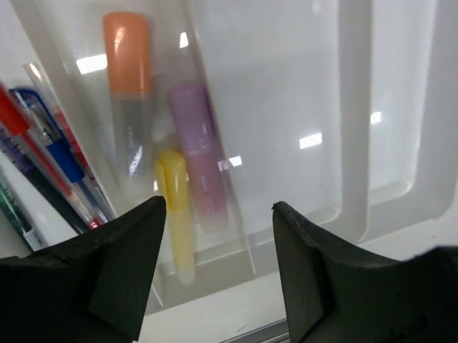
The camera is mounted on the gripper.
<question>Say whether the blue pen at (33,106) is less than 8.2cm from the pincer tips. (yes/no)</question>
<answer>No.</answer>
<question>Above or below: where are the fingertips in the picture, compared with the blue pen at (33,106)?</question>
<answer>Below.</answer>
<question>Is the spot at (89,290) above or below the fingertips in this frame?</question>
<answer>Below.</answer>
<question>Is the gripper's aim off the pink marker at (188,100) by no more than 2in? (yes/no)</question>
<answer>Yes.</answer>
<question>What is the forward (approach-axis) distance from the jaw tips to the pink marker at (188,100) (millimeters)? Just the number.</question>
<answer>63</answer>
